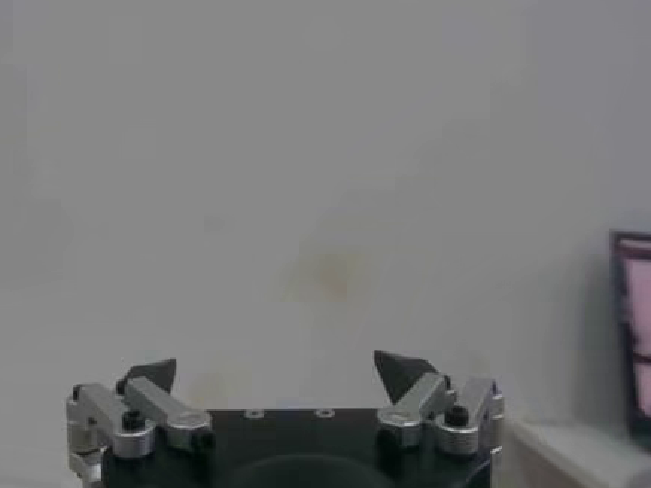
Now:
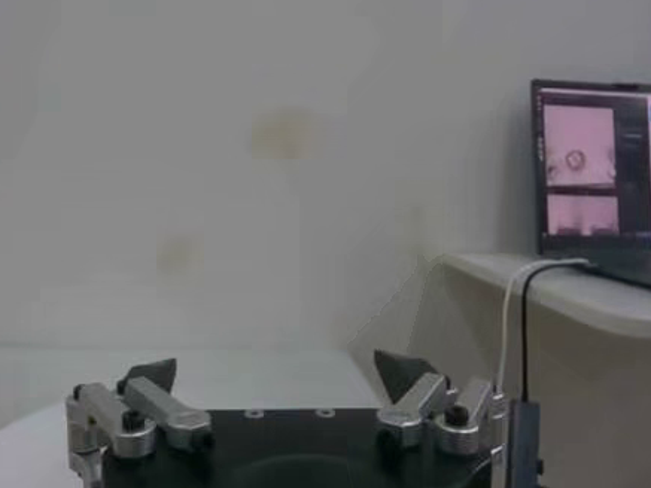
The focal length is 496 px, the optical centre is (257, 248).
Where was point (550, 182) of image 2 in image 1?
[639, 349]
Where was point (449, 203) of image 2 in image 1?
[517, 360]
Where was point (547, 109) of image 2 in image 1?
[632, 264]
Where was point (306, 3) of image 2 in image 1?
[363, 143]
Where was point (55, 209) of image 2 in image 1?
[87, 337]
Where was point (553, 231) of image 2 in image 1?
[646, 409]
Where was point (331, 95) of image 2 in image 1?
[386, 237]
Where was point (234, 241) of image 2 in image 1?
[272, 387]
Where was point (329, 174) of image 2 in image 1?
[381, 321]
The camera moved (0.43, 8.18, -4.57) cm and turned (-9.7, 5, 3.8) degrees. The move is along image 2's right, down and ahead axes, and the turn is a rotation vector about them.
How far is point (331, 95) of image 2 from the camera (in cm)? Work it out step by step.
In image 1: (386, 237)
Lens distortion: small
Corrected for the turn = (386, 237) rotated by (9.7, -5, -3.8) degrees = (339, 146)
Parallax in y = 146 - 95 = 51 px
Pixels from centre = 146 - 248 = -102 px
Depth = (focal length * move down - pixels from centre * move ahead) / parallax = (496 * 8.18 - (-102) * (-4.57)) / 51 = (4057.28 - 466.14) / 51 = 3591.14 / 51 = 70.4 cm
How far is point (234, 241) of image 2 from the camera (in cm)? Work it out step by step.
In image 1: (272, 387)
Lens distortion: small
Corrected for the turn = (272, 387) rotated by (9.7, -5, -3.8) degrees = (235, 300)
Parallax in y = 300 - 241 = 59 px
Pixels from centre = 300 - 248 = 52 px
Depth = (focal length * move down - pixels from centre * move ahead) / parallax = (496 * 8.18 - 52 * (-4.57)) / 59 = (4057.28 - (-237.64)) / 59 = 4294.92 / 59 = 72.8 cm
